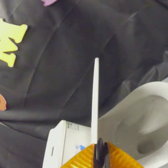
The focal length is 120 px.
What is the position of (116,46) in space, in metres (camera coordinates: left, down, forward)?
(-0.248, -0.349, 0.909)

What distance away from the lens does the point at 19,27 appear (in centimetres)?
73.8

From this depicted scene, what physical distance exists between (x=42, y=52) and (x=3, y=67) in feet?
1.397

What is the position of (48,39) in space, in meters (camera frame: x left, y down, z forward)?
(0.281, -0.394, 0.849)

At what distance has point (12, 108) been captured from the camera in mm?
1191

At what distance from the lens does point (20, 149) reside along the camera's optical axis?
113.7cm

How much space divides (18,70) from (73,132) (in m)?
0.786

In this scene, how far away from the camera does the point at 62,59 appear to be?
94.8cm

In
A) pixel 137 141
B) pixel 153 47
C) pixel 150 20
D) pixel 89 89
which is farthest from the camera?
pixel 89 89

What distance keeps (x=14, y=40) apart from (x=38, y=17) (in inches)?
10.90

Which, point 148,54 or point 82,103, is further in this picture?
point 82,103

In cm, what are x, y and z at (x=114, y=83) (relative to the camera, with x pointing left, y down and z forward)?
(-27.8, -0.2, 109.1)

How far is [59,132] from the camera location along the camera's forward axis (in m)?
0.545

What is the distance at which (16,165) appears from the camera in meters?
0.975

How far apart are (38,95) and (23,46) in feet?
1.777

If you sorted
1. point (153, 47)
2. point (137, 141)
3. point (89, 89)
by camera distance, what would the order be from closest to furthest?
point (137, 141)
point (153, 47)
point (89, 89)

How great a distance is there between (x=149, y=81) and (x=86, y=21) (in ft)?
2.668

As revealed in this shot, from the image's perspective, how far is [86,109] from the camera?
48.42 inches

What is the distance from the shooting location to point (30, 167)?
1021 mm

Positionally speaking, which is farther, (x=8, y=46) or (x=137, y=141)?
(x=8, y=46)

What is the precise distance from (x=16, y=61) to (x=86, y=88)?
698mm

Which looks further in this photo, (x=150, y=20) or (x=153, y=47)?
(x=153, y=47)

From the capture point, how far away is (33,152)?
1.179m
